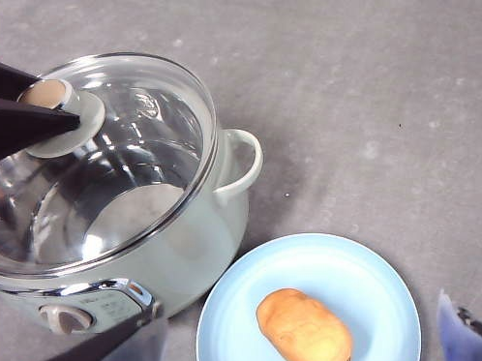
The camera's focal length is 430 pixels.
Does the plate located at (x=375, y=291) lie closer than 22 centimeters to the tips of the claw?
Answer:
no
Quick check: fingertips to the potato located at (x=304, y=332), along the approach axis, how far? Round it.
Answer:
18 centimeters
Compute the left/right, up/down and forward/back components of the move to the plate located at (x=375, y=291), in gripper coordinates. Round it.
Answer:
7 centimeters right, then 13 centimeters down, then 25 centimeters forward
